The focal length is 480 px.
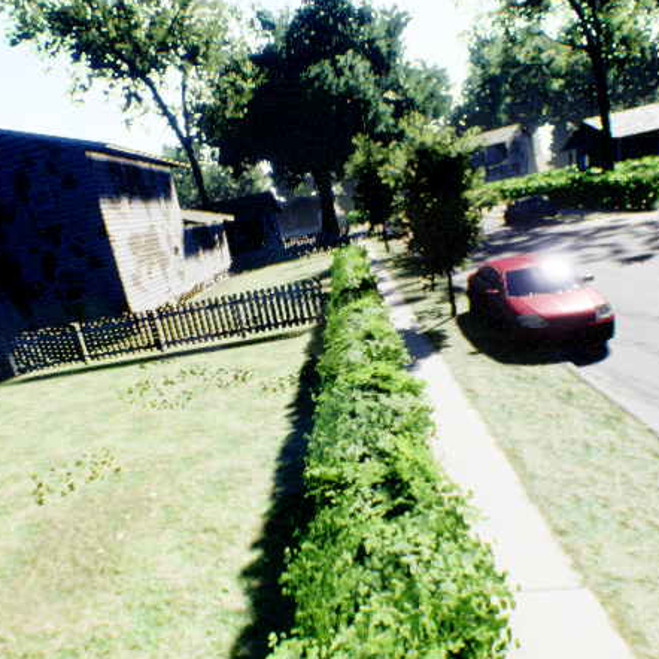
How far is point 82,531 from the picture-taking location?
6588 millimetres

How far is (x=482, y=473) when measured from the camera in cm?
647

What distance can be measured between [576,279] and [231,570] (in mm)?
9539

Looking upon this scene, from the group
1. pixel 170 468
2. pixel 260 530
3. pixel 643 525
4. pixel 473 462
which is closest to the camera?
pixel 643 525

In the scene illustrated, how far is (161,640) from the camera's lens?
454 cm

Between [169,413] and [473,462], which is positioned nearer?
[473,462]

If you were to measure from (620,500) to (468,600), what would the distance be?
4.15 m

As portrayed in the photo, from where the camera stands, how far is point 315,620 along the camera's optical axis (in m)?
2.49

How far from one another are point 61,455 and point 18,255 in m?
15.1

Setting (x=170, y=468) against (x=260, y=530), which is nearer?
(x=260, y=530)

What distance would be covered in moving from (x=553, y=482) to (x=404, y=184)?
31.3ft

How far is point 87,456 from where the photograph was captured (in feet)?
29.9

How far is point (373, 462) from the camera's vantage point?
4000 millimetres

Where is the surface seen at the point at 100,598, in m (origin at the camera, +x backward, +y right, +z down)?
(-5.21, -2.70, 3.18)

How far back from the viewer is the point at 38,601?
17.3 ft

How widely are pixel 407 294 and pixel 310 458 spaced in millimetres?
14935

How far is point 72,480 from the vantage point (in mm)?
8211

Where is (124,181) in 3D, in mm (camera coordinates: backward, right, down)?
(-22398, -9958, -7134)

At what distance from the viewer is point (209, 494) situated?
7094 mm

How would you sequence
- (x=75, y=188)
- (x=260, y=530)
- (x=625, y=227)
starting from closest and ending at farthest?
(x=260, y=530) → (x=75, y=188) → (x=625, y=227)

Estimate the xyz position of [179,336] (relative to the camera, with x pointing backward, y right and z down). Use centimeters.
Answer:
(-1695, -553, 27)

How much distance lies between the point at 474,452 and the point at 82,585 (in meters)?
5.50

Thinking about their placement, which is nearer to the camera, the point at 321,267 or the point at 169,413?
the point at 169,413
